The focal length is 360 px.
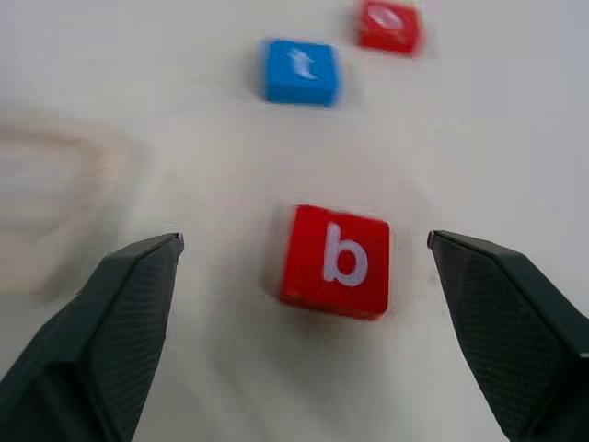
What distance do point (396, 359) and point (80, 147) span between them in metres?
0.131

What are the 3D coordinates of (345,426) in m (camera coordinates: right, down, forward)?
(0.015, 0.056, 0.097)

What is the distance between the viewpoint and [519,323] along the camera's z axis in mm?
66

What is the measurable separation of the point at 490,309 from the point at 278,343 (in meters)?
0.059

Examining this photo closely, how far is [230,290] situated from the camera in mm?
113

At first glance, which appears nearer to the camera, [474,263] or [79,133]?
[474,263]

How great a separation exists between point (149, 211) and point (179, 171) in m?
0.020

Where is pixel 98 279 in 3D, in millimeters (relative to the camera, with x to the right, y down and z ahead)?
(-36, 11, 69)

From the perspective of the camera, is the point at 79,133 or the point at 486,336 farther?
the point at 79,133

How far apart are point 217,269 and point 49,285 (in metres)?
0.049

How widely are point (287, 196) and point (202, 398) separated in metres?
0.071

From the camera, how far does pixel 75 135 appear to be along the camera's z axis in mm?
136

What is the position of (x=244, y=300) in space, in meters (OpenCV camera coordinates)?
(-0.014, 0.025, 0.112)

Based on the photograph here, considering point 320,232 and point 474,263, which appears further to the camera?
point 320,232

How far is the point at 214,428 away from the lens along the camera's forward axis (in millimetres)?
93

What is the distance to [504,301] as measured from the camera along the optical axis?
0.230ft

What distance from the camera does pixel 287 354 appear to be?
0.107 m

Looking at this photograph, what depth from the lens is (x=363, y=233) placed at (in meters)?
0.120

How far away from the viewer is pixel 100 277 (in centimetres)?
6.9

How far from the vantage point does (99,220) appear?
4.72 inches
